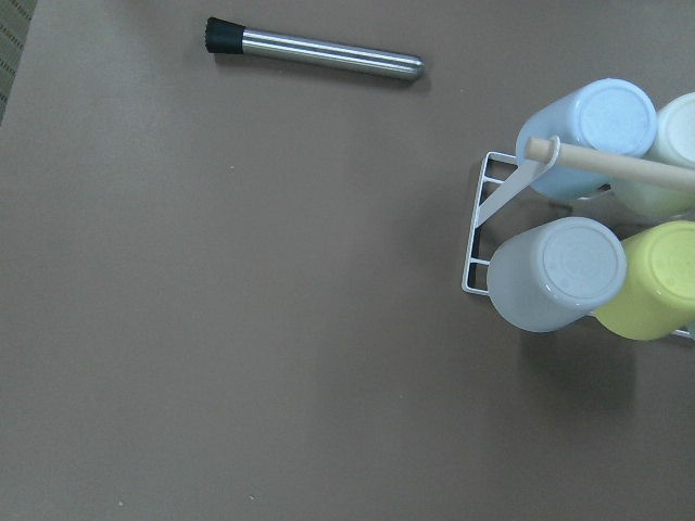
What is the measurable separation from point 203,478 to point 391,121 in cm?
35.9

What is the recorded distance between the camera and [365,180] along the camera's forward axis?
0.47 m

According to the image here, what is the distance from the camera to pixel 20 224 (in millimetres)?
453

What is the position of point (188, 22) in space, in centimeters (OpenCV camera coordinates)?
(-15.6, -23.6, 49.3)

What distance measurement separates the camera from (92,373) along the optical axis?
432 millimetres

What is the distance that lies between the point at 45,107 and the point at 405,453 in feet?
1.49

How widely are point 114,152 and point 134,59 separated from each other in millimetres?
96

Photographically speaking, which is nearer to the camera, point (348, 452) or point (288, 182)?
point (348, 452)

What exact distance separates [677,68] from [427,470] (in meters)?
0.46

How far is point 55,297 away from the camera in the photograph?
1.452 feet

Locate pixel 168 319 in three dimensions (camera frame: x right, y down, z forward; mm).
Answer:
(-157, 49, 442)

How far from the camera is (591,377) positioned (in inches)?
17.48

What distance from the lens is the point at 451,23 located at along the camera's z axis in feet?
1.65

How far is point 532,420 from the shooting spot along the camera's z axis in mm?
436

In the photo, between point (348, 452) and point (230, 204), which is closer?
point (348, 452)

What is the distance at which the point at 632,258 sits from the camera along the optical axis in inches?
12.47

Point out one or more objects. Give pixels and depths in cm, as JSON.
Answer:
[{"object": "yellow cup", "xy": [651, 279], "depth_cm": 30.8}, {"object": "steel rod", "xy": [313, 48], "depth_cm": 47.6}]
